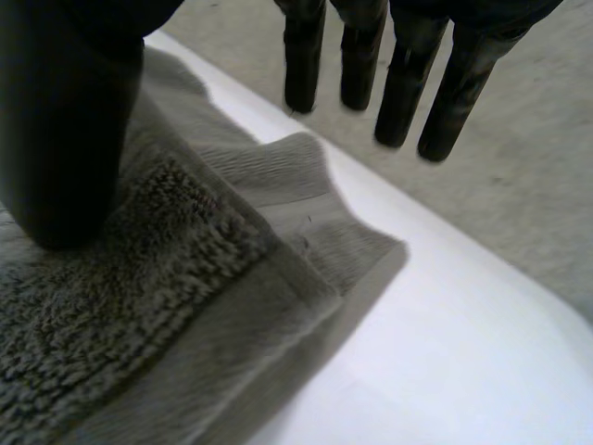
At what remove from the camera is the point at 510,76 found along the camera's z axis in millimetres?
575

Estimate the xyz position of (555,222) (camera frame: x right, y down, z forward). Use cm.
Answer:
(41.5, 0.4, 57.2)

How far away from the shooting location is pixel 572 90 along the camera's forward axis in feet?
1.82

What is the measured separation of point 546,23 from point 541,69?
6.7cm

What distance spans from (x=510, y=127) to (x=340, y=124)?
0.27m

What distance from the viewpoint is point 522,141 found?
0.58 metres

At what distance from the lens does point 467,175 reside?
60.4cm

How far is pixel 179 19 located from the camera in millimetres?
730

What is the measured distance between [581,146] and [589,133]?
0.066 feet

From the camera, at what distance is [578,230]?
1.852 feet

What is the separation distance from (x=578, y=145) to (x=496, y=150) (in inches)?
4.51

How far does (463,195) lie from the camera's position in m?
0.61

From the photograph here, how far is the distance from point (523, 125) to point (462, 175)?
11.8 cm

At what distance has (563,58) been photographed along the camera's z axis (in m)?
0.55

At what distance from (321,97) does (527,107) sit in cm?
33.6

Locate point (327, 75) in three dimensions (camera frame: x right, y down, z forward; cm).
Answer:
(6.2, -25.9, 65.6)

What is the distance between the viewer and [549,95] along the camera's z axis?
562mm

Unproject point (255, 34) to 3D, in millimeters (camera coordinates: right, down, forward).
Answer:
(-72, -350, 688)
